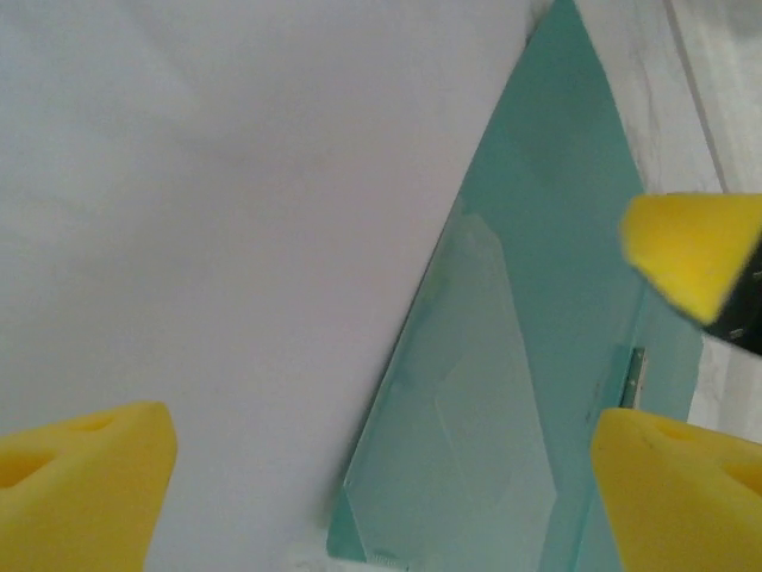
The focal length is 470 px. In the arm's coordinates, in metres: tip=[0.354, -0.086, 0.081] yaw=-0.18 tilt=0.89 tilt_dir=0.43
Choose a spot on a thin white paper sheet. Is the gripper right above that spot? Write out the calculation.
Thin white paper sheet: pixel (214, 215)
Where the gripper would land: (224, 367)
Error right in the picture ≈ -0.003 m
Error up in the picture ≈ 0.047 m
Picture right, in the arm's axes = (cos(yaw), sin(yaw)) = (cos(-0.18), sin(-0.18)) = (0.984, -0.179)
Picture up, in the arm's axes = (-sin(yaw), cos(yaw)) = (0.179, 0.984)
Move = error right · picture right + error up · picture up = -0.003 · (0.984, -0.179) + 0.047 · (0.179, 0.984) = (0.005, 0.047) m
Target = tip + move = (0.354, -0.086) + (0.005, 0.047) = (0.359, -0.039) m
Distance to move = √(0.005² + 0.047²) = 0.047 m
Lined up (within 0.02 m)? 0.047 ≥ 0.02, so no
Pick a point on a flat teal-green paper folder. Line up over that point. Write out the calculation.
Flat teal-green paper folder: pixel (572, 215)
Where the gripper would land: (224, 367)
Error right in the picture ≈ 0.235 m
Error up in the picture ≈ 0.063 m
Picture right, in the arm's axes = (cos(yaw), sin(yaw)) = (cos(-0.18), sin(-0.18)) = (0.984, -0.179)
Picture up, in the arm's axes = (-sin(yaw), cos(yaw)) = (0.179, 0.984)
Move = error right · picture right + error up · picture up = 0.235 · (0.984, -0.179) + 0.063 · (0.179, 0.984) = (0.243, 0.020) m
Target = tip + move = (0.354, -0.086) + (0.243, 0.020) = (0.597, -0.066) m
Distance to move = √(0.243² + 0.020²) = 0.244 m
Already lined up (within 0.02 m)? 0.244 ≥ 0.02, so no
